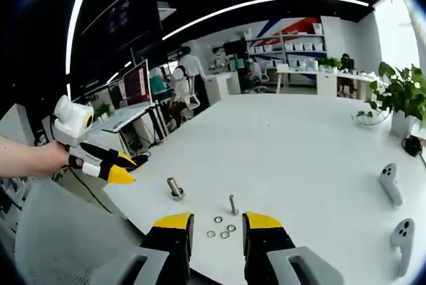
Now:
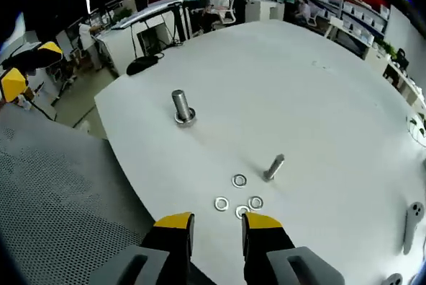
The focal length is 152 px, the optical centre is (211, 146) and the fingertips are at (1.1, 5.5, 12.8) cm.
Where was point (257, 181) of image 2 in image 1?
[229, 217]
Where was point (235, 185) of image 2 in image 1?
[216, 223]
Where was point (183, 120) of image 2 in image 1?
[176, 195]
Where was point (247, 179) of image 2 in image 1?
[223, 217]
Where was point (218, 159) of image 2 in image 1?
[203, 212]
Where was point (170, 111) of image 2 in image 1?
[167, 192]
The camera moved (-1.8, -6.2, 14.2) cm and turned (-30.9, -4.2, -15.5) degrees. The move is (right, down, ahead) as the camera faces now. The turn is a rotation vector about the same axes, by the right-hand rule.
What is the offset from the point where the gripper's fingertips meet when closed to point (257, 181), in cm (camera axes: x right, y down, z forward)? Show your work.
In image 1: (229, 217)
Lens distortion: too large to triangulate
Depth ≈ 19.7 cm
Right of the camera ≈ 6.2 cm
Down from the camera ≈ 4.8 cm
From the fingertips = (right, down, depth) - fingertips = (6.2, 4.8, 19.7) - (1.1, 5.5, 12.8) = (5.1, -0.7, 6.9) cm
If I closed now, would that point be between the fingertips? no
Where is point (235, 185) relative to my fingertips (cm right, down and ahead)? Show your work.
In image 1: (216, 223)
Lens distortion: too large to triangulate
Depth ≈ 19.7 cm
Right of the camera ≈ 3.2 cm
Down from the camera ≈ 5.2 cm
From the fingertips = (right, down, depth) - fingertips = (3.2, 5.2, 19.7) - (1.1, 5.5, 12.8) = (2.1, -0.3, 6.9) cm
If I closed now, would that point be between the fingertips? no
